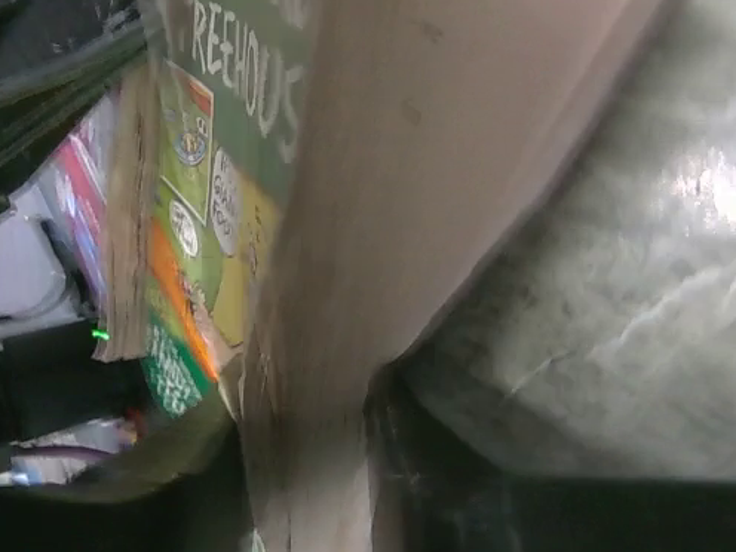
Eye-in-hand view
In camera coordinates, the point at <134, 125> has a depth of 182 mm.
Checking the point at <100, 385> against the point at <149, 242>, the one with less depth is the point at <149, 242>.
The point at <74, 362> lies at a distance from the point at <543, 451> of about 263 mm.
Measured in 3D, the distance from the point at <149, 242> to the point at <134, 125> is 42 mm.
